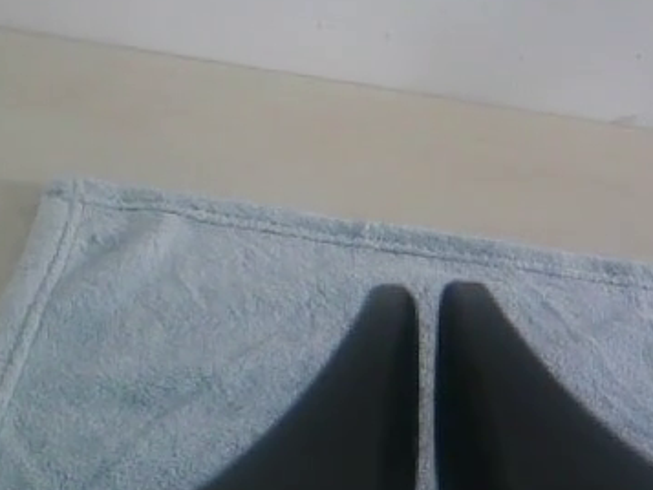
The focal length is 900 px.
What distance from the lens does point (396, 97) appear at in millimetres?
684

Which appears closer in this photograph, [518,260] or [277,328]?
[277,328]

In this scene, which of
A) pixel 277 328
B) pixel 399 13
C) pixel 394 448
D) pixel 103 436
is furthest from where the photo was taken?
pixel 399 13

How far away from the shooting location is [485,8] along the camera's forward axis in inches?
25.69

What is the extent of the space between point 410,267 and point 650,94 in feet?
1.022

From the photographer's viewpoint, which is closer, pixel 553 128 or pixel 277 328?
pixel 277 328

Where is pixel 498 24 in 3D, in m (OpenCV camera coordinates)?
(0.130, -0.167, 0.662)

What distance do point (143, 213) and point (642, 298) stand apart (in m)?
0.303

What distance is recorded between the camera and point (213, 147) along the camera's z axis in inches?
23.14

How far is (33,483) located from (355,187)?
0.270 metres

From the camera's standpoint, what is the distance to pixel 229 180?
0.565 meters

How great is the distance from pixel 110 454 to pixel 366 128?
31.5 centimetres

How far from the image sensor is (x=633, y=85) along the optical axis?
701 mm

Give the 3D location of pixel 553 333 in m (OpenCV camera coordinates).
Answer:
(0.128, 0.051, 0.508)

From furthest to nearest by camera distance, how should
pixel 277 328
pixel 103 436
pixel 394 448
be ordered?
pixel 277 328 > pixel 103 436 > pixel 394 448

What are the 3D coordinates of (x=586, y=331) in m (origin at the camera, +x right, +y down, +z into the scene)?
(0.149, 0.050, 0.514)

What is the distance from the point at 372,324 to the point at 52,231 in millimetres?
423

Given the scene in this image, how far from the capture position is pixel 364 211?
566 millimetres

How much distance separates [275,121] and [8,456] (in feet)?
0.988

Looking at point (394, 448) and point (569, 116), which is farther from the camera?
point (569, 116)

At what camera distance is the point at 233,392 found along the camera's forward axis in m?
0.438

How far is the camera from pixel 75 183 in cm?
53.0

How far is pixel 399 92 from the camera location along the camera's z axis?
693 mm
